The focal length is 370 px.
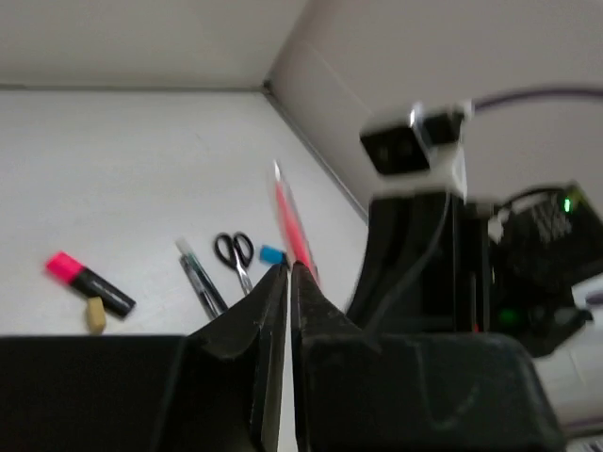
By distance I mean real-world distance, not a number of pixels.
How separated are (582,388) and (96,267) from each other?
85.4cm

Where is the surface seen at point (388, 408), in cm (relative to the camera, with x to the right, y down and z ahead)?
(0.7, 1.5, 3.0)

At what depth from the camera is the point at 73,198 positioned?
1.580 ft

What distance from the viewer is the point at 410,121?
22.7cm

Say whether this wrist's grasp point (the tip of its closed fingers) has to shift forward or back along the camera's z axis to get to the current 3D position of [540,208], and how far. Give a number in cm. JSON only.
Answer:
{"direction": "forward", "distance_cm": 9.9}

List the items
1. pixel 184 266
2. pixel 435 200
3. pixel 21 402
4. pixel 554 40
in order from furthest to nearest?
pixel 554 40 → pixel 184 266 → pixel 435 200 → pixel 21 402

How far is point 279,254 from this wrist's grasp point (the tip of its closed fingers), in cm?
45.3

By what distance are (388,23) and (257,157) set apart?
0.38 metres

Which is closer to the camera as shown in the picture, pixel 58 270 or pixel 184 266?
pixel 58 270

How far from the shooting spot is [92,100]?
1.963ft

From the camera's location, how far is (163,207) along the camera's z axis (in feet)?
1.81

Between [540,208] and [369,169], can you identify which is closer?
[540,208]

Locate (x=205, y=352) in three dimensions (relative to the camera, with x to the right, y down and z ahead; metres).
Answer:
(-0.011, 0.013, 0.041)

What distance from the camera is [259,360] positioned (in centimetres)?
6.8

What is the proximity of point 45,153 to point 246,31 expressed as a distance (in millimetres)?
450

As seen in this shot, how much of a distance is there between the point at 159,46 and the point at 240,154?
0.23m

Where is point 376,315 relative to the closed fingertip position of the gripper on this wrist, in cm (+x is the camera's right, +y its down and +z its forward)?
(4.0, 2.4, 2.4)

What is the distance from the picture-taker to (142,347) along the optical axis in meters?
0.03

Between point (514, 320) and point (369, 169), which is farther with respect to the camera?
point (369, 169)

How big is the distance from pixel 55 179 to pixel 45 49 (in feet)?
0.67

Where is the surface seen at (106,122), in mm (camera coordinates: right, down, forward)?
(-316, -174, 586)

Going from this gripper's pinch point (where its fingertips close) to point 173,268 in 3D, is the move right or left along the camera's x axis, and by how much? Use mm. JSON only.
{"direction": "left", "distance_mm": 172}

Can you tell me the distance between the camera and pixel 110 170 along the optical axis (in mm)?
538

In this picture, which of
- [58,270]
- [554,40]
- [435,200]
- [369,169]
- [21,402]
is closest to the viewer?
[21,402]

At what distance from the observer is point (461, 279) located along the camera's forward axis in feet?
0.68

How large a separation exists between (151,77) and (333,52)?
401mm

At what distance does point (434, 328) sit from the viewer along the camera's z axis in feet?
0.65
